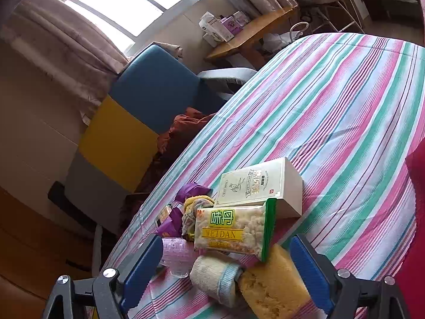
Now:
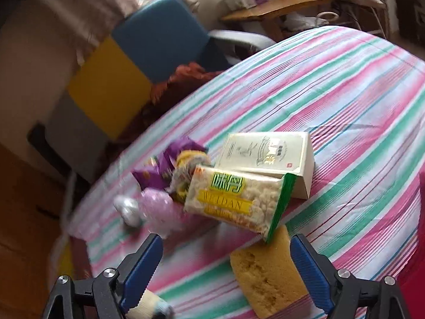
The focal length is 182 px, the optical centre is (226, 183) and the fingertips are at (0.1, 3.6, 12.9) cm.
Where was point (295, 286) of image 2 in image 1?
[293, 295]
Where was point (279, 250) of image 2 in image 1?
[275, 266]
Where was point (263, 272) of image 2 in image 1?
[264, 287]
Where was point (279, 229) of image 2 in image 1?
[272, 248]
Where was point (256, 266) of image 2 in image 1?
[258, 283]
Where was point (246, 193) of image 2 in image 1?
[238, 223]
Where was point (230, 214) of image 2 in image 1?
[228, 244]
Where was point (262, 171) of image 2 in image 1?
[250, 202]
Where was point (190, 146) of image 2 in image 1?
[195, 191]
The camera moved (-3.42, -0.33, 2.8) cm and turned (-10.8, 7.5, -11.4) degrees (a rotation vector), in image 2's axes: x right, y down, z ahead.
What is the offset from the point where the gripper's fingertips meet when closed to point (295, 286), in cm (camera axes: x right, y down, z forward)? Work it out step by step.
Same point in image 1: (293, 295)
Lens distortion: too large to triangulate
Depth by eye ≈ 12.4 cm
Right of the camera ≈ 5.7 cm
Down from the camera ≈ 8.4 cm
From the fingertips = (right, down, depth) − fingertips = (5.7, 8.4, 12.4) − (0.1, 3.6, 12.9) = (5.6, 4.8, -0.5) cm
Between the fingers? no
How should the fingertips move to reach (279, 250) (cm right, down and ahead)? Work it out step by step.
Same point in image 1: (275, 266)
Lens distortion: large, but it mostly cancels out here
Without the rotation = (275, 266) rotated by (10.8, -7.5, 11.4) degrees = (235, 231)
Parallax in x = 235 − 279 = -44 px
Pixels from centre = 235 − 226 = 9 px
Depth = (focal length × move right − pixels from centre × move ahead) ÷ parallax = (182 × (-3.42) − 9 × 2.8) ÷ (-44) = (-622.44 − 25.2) ÷ (-44) = -647.64 ÷ (-44) = 14.7 cm
Right of the camera ≈ 4.7 cm
Down from the camera ≈ 5.9 cm
From the fingertips = (right, down, depth) − fingertips = (4.7, 5.9, 14.7) − (0.1, 3.6, 12.9) = (4.6, 2.3, 1.8) cm
Between the fingers? no
